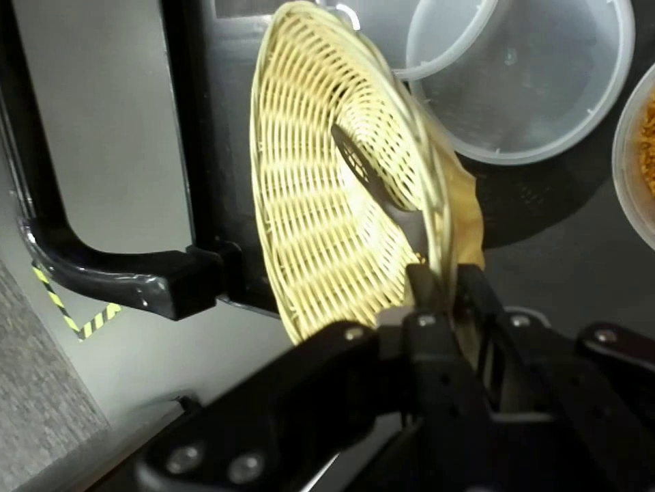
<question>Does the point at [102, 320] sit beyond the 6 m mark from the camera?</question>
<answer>No.</answer>
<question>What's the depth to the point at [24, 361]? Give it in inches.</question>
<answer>118.2 in.</answer>
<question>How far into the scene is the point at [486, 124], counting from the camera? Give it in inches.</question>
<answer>11.4 in.</answer>
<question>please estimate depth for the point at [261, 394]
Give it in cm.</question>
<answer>9.8 cm.</answer>
